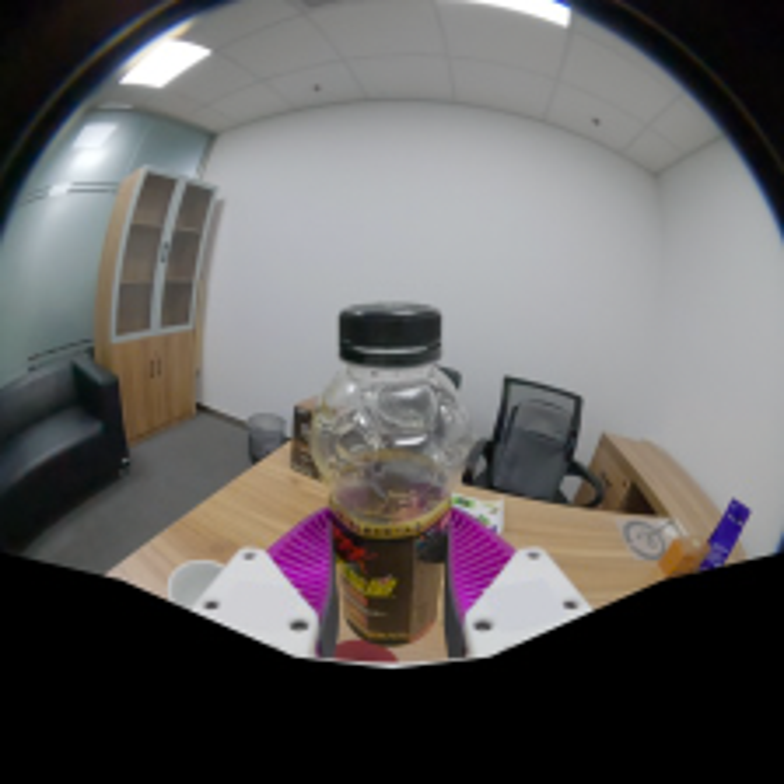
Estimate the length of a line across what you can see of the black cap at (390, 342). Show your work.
True size ≈ 1.8 cm
Edge pixels: (390, 306), (390, 365)
Apparent size = 365 − 306 = 59 px
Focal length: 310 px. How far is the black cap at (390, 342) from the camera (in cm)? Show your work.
Distance from the camera = focal length × true size ÷ apparent size = 310 × 1.8 ÷ 59 = 9.5 cm
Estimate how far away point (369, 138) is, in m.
1.46
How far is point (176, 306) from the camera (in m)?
1.74
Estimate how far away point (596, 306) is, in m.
1.40
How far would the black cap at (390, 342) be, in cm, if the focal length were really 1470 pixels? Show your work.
Distance from the camera = focal length × true size ÷ apparent size = 1470 × 1.8 ÷ 59 = 44.8 cm
